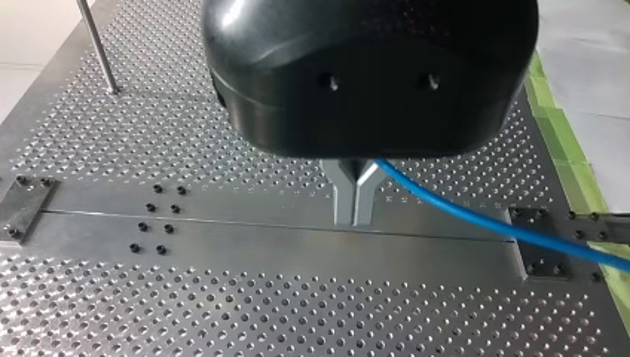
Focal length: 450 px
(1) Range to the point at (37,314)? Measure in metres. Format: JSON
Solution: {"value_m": 0.465}
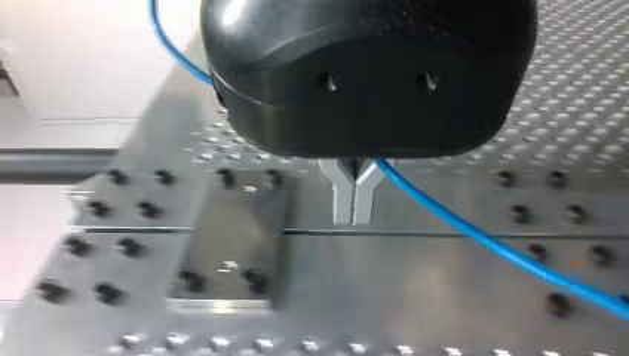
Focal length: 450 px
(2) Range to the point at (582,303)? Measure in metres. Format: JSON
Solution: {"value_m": 0.206}
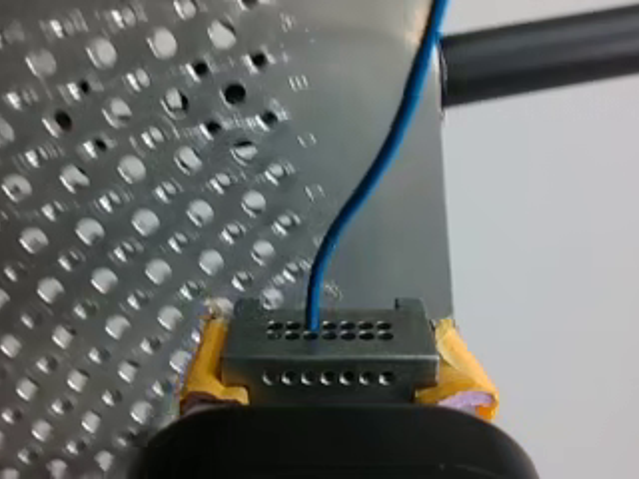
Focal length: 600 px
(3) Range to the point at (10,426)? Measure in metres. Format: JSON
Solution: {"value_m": 0.241}
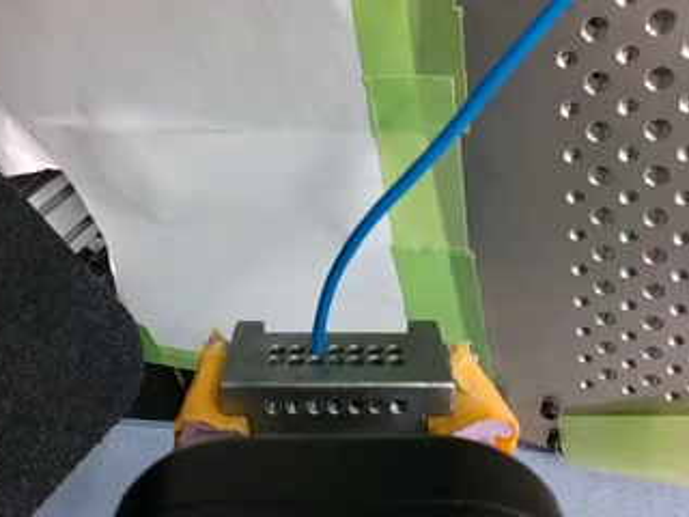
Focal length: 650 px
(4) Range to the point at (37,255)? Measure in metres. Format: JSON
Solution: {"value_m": 0.464}
